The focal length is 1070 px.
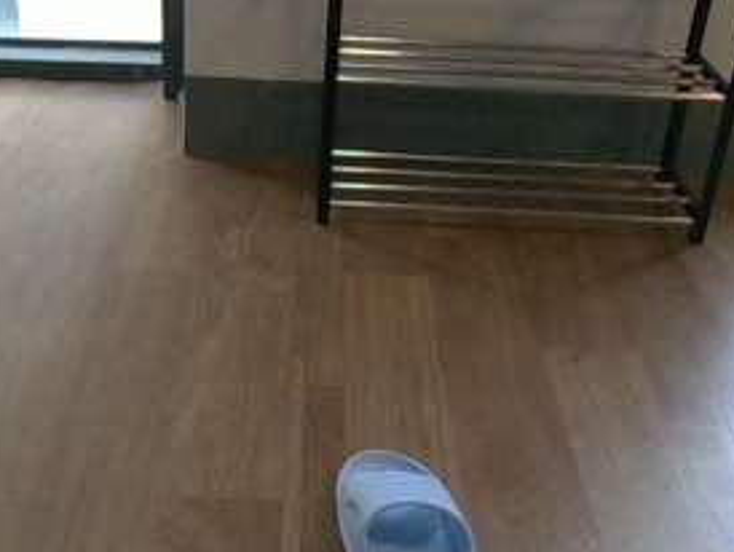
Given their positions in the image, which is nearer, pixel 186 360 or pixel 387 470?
pixel 387 470

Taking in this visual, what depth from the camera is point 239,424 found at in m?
0.976

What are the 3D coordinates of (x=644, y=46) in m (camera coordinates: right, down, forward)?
(0.375, -0.309, 1.532)

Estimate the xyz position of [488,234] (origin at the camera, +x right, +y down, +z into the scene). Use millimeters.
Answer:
(152, -50, 1390)

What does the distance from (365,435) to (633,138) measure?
2.598 feet

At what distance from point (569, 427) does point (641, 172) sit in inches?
26.46

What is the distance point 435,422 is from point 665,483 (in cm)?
21.0

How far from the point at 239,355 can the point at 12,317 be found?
0.260 meters

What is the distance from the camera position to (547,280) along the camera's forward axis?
50.40 inches

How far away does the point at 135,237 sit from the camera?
1.330 m

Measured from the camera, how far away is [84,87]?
6.180 ft

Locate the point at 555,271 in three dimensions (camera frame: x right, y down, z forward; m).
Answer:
(0.222, -0.002, 1.304)

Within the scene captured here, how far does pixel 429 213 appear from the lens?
4.730 ft

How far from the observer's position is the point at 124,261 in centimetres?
127.4

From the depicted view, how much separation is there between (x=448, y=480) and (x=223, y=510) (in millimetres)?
199

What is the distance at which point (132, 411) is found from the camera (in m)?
0.984

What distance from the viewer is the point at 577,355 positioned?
112.8 cm

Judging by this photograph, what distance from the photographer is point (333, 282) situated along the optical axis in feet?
4.102

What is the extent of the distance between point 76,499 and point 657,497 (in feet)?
1.616
